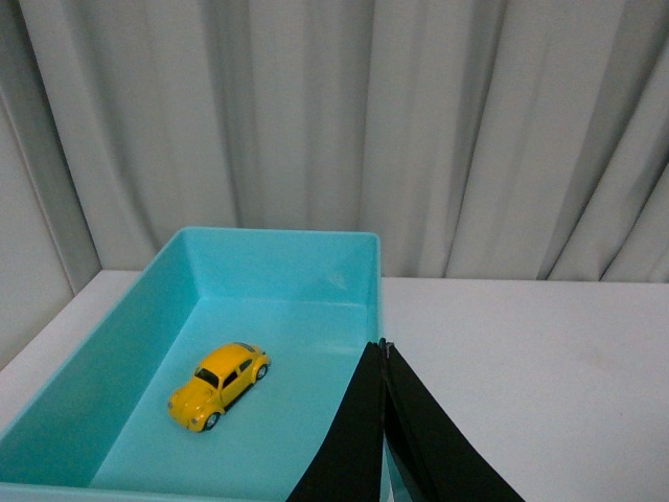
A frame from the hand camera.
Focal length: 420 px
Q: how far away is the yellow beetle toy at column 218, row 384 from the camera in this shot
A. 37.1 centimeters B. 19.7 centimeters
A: A
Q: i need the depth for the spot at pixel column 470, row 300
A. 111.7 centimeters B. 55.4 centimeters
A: B
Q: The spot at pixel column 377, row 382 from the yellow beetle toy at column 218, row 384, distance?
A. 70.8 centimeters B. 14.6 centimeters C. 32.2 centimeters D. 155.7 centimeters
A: C
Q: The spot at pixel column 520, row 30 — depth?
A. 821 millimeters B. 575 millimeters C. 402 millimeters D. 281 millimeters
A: C
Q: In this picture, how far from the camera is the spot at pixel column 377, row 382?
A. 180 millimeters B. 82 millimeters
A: B
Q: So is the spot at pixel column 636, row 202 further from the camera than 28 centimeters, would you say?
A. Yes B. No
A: A
